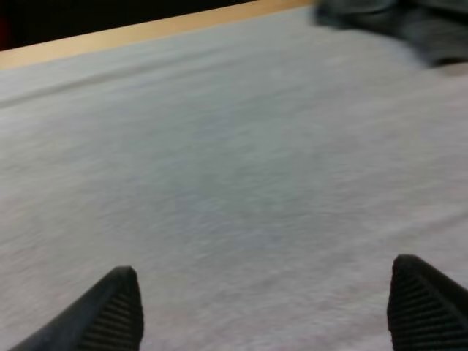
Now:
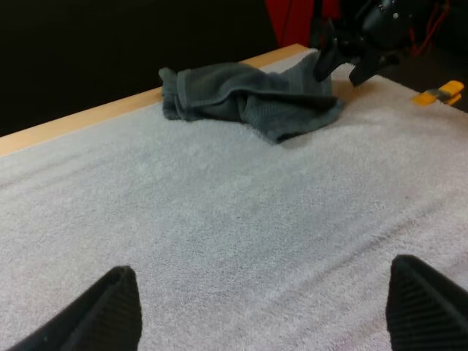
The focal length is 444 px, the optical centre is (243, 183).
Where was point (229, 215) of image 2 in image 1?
[360, 137]
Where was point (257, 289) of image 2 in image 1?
[374, 219]
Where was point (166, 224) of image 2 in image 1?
[290, 134]
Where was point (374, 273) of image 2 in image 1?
out of view
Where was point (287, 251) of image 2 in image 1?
[418, 188]
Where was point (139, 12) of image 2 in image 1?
out of view
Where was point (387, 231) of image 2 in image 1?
out of view
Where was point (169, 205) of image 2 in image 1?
[297, 116]
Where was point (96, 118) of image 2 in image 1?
[241, 17]
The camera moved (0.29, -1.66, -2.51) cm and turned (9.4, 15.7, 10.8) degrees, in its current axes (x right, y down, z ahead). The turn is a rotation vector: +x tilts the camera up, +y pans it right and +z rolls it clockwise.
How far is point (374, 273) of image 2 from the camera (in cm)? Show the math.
Same point in image 1: out of view, so can't triangulate
Depth ≈ 46.1 cm
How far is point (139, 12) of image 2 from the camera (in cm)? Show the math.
Same point in image 1: out of view, so can't triangulate
Depth ≈ 105.6 cm
